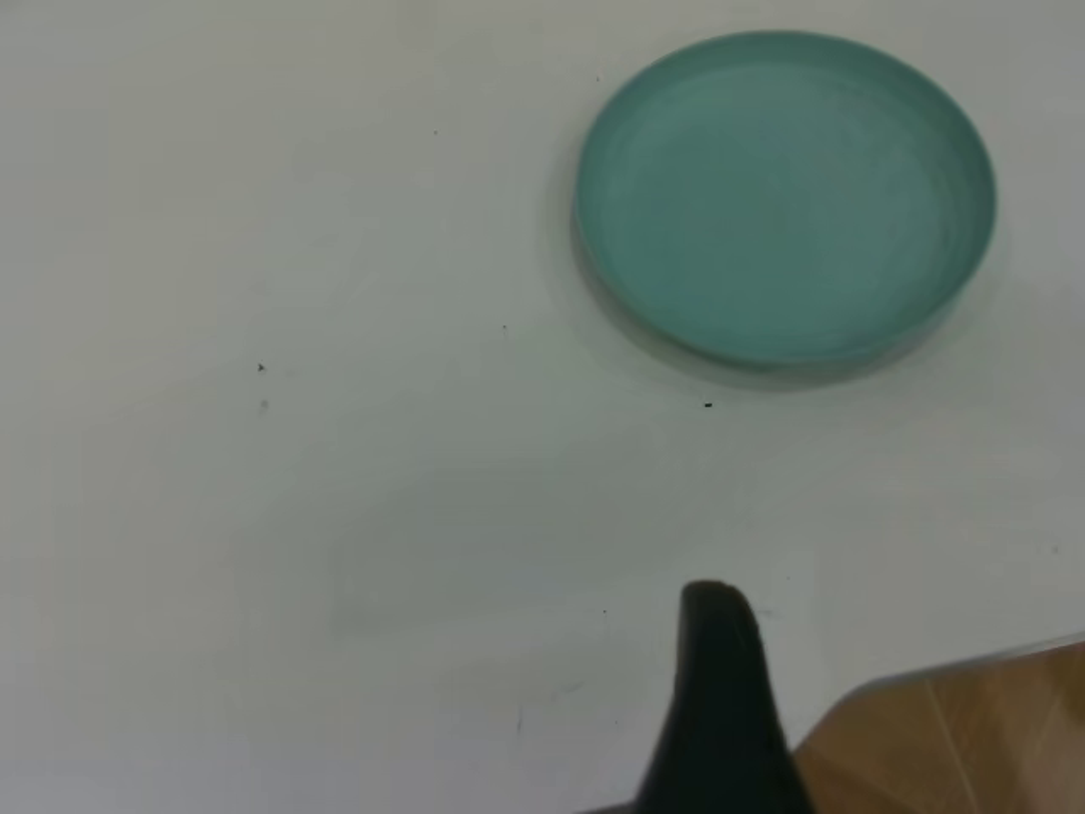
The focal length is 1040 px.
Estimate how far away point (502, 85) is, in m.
0.560
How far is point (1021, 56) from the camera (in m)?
0.547
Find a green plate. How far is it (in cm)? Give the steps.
Pixel: (785, 194)
Edge pixels: (577, 198), (994, 198)
Size in the image = 994 − 577 = 417 px
True size ≈ 19.9 cm
Depth = focal length × true size / size in the image = 1040 × 19.9 / 417 = 49.6 cm
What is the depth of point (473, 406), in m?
0.476
